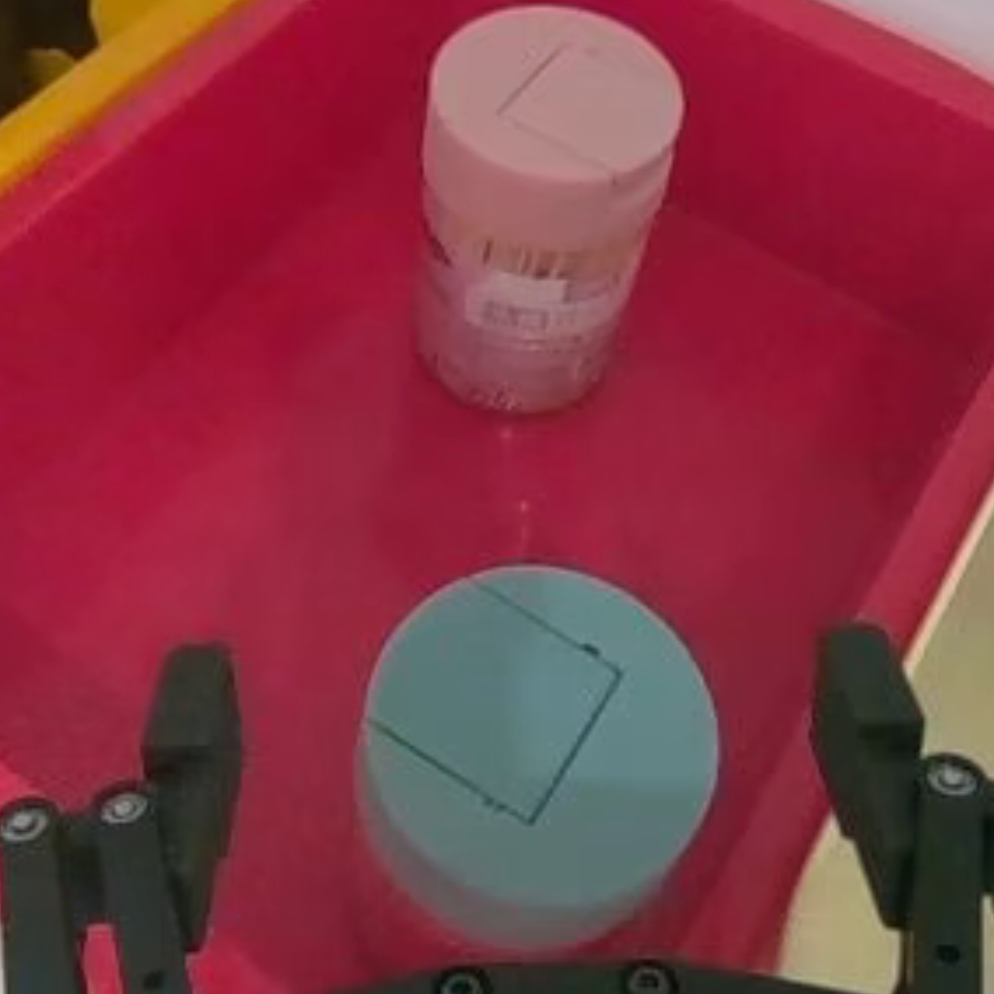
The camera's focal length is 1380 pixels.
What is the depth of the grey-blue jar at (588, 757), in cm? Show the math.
Actual size ~ 4.9 cm
Opposite edges: (362, 757), (719, 757)
Apparent size = 719 - 362 = 357 px
Distance from the camera = focal length * actual size / apparent size = 1380 * 4.9 / 357 = 18.9 cm
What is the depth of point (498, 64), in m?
0.268
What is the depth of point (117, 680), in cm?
27.5
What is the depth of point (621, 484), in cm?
31.2
